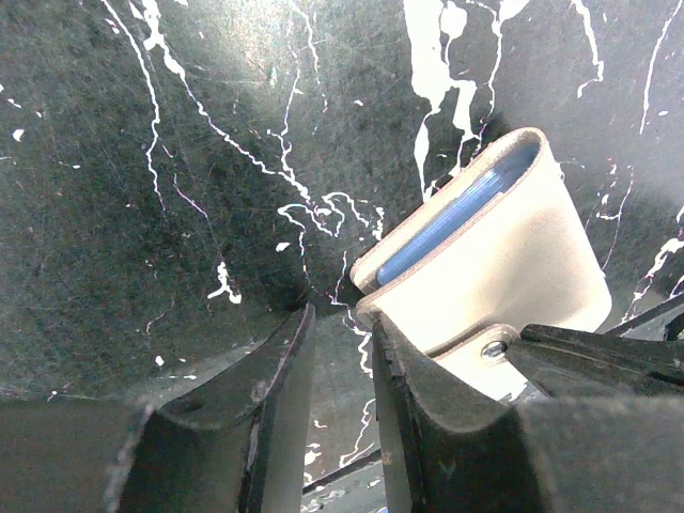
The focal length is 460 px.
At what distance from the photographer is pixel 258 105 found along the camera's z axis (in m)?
0.107

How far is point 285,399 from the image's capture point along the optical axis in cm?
8.8

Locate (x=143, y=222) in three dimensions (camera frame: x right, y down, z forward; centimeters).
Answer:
(-4.8, -0.8, 11.2)

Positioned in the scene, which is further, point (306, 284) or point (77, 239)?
point (306, 284)

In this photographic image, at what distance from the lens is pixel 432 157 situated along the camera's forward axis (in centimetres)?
13.7

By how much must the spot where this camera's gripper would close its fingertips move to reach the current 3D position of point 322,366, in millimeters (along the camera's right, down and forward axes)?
(-7, 21, 21)

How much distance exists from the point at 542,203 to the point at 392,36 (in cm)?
6.8

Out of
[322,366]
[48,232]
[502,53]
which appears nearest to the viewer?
[48,232]

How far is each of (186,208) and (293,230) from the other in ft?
0.099

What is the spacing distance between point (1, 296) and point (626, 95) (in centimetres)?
19.5

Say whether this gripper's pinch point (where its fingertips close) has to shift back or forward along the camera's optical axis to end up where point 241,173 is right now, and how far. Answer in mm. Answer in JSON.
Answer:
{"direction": "back", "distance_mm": 34}

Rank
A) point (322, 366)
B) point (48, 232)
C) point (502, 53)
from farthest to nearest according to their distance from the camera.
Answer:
point (322, 366) > point (502, 53) > point (48, 232)

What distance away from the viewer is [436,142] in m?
0.134

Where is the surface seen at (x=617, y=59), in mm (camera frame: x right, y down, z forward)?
(88, -63, 145)

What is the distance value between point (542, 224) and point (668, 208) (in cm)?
11.1

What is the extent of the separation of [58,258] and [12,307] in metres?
0.017

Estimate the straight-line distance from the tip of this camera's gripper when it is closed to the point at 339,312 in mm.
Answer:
9

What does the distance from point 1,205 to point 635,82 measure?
187 mm

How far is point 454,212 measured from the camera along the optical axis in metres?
0.143

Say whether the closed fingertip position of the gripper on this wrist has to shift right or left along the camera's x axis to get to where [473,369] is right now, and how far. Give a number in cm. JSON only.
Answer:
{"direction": "right", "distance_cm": 5.0}

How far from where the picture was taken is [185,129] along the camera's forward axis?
104mm

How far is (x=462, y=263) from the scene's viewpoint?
14.2cm

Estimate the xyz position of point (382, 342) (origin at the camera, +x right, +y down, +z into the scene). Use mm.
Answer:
(10, 21, 111)

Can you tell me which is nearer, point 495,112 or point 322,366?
point 495,112

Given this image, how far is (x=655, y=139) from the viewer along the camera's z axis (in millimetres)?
178

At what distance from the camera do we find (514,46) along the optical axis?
5.00 inches

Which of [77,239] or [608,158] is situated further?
[608,158]
